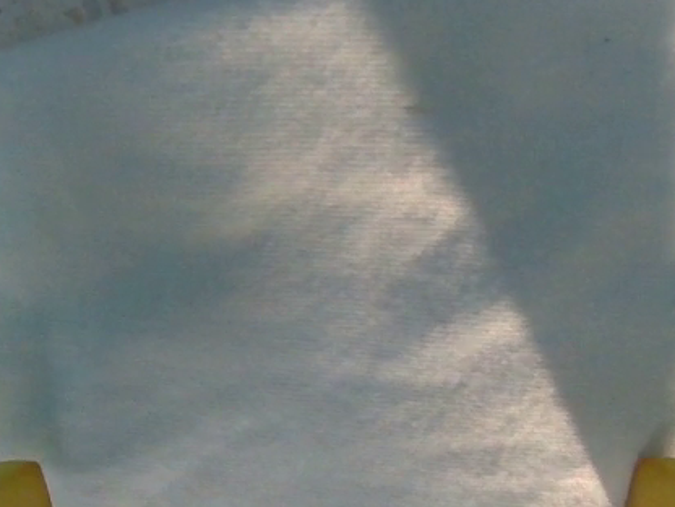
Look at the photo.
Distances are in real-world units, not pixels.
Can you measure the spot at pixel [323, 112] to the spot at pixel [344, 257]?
approximately 0.02 meters
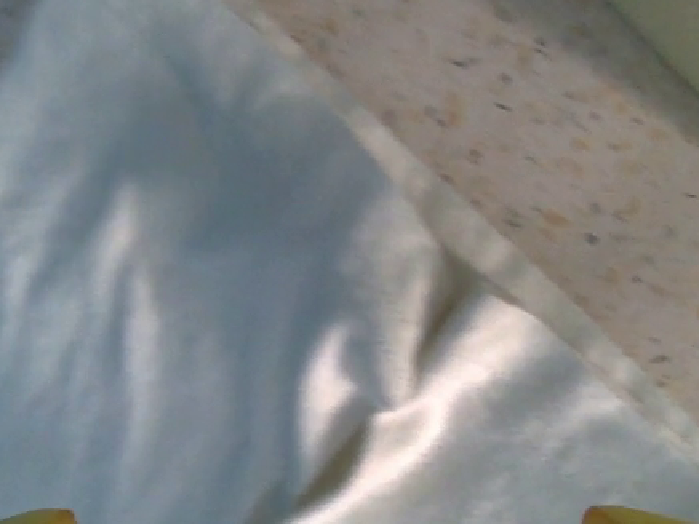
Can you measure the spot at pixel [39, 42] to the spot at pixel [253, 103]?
approximately 0.07 meters
